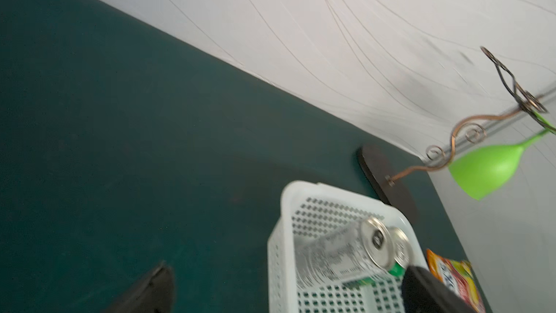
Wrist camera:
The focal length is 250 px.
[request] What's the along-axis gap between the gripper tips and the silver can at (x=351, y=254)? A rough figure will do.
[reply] That'd be 126 mm.
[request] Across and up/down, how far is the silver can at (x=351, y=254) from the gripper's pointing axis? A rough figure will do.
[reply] You'd move 69 mm to the right and 135 mm down.
